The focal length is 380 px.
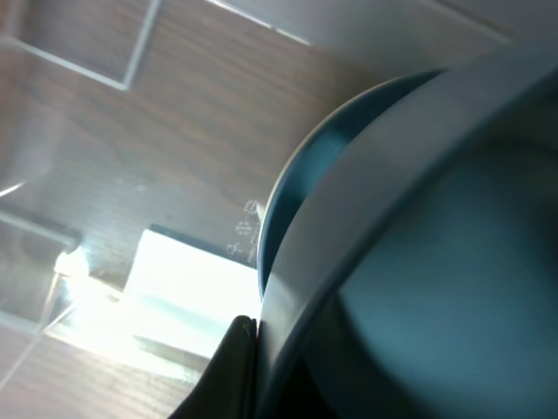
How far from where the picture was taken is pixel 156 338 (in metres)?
0.26

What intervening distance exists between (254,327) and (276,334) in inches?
0.65

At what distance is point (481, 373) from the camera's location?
0.474 feet

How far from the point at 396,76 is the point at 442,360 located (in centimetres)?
16.8

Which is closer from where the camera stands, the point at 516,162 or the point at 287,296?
the point at 287,296

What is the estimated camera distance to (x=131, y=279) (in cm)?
24.8

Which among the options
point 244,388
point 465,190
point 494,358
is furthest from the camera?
point 494,358

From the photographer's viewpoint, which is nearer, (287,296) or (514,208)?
(287,296)

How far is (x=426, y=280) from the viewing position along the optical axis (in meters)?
0.13

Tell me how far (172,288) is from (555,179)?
8.31 inches

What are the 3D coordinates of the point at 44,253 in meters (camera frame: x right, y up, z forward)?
(-0.153, -0.029, 0.240)

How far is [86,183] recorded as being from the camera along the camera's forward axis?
23.4 centimetres

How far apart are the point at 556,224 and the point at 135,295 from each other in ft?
0.75

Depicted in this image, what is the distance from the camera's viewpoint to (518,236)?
0.433 ft

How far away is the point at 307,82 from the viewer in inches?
9.20

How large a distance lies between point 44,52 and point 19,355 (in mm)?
202

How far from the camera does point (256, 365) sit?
73mm

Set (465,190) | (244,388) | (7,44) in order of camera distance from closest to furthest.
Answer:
(244,388) < (465,190) < (7,44)

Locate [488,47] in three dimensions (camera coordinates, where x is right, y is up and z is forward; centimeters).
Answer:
(12.7, 9.8, 23.8)

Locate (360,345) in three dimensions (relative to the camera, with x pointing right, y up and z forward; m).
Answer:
(0.028, -0.047, 0.134)

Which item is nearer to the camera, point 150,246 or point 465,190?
point 465,190

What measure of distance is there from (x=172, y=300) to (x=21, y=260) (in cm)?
10.2

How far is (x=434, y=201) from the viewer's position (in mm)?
123
